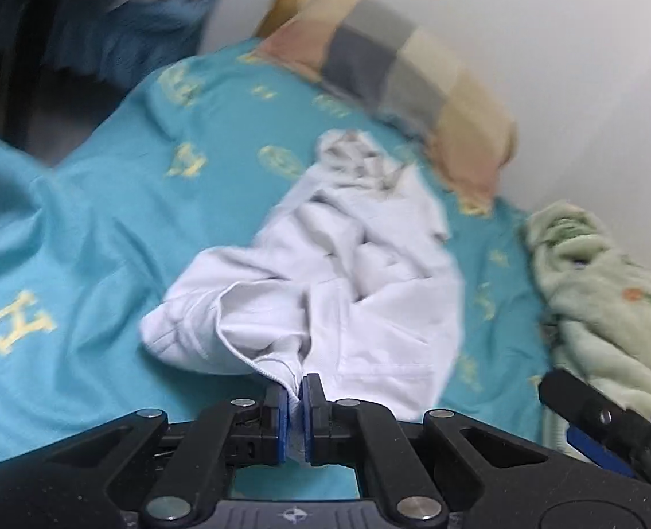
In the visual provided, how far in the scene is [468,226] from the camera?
0.904m

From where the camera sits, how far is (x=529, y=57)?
3.851ft

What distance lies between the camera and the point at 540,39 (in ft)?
3.717

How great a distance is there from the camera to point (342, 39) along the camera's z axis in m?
0.962

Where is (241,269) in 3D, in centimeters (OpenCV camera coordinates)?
(-6.6, 0.4, 33.8)

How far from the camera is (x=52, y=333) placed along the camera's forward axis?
0.241m

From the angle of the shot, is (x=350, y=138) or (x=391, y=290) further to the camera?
(x=350, y=138)

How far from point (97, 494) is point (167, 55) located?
42.41 inches

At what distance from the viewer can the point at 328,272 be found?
377 mm

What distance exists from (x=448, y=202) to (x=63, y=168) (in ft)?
2.580

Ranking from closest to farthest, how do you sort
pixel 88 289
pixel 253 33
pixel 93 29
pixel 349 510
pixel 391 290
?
pixel 349 510, pixel 88 289, pixel 391 290, pixel 93 29, pixel 253 33

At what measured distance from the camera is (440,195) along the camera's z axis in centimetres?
93.3

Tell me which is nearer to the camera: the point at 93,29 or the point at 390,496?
the point at 390,496

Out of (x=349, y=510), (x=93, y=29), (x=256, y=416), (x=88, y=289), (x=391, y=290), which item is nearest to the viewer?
(x=349, y=510)

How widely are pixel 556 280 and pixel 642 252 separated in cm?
45.0

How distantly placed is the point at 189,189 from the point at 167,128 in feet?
0.408

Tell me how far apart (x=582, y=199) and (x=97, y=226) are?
4.816 ft

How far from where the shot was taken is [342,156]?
2.009 feet

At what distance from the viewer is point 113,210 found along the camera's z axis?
35.2 centimetres

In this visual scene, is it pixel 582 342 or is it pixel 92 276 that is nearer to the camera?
pixel 92 276

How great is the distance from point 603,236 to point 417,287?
71.7cm

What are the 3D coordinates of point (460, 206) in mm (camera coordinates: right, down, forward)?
(317, -137, 970)

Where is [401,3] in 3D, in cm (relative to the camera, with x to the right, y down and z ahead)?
(24.4, -79.5, 112.5)
